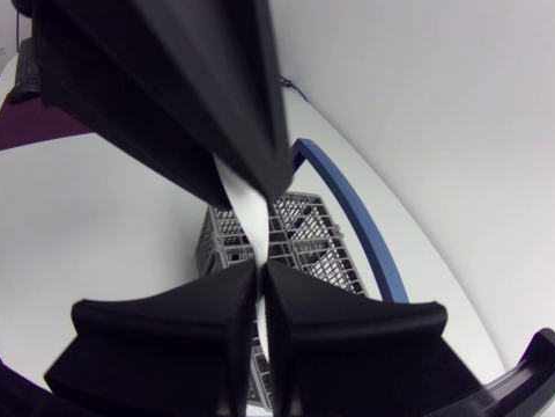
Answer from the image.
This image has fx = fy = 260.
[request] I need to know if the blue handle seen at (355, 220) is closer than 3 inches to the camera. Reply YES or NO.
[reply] NO.
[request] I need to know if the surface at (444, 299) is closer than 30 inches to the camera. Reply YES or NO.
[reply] YES.
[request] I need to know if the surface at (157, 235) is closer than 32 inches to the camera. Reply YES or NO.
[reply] YES.
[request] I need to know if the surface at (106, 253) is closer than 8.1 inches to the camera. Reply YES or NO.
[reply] NO.
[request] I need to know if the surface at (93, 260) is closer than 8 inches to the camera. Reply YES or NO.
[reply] NO.
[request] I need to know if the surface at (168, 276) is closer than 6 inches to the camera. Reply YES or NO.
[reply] NO.
